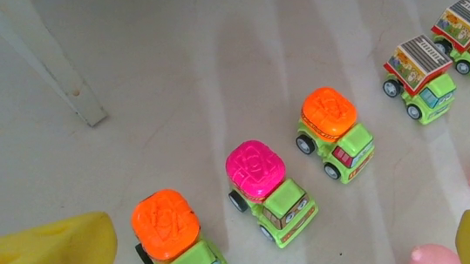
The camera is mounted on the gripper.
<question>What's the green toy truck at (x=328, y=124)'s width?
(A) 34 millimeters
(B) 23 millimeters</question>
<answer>(A) 34 millimeters</answer>
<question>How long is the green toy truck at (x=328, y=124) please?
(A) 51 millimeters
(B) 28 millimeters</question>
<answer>(A) 51 millimeters</answer>
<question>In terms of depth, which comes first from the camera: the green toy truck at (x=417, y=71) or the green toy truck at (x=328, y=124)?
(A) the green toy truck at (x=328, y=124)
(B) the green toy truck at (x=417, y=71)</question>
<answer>(A) the green toy truck at (x=328, y=124)</answer>
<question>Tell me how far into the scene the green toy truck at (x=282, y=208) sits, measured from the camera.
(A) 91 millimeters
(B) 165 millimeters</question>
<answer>(B) 165 millimeters</answer>
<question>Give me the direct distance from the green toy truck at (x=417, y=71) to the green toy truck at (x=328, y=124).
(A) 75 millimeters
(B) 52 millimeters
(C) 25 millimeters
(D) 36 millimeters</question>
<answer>(A) 75 millimeters</answer>
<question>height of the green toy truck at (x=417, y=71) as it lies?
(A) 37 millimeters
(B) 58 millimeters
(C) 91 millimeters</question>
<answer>(A) 37 millimeters</answer>
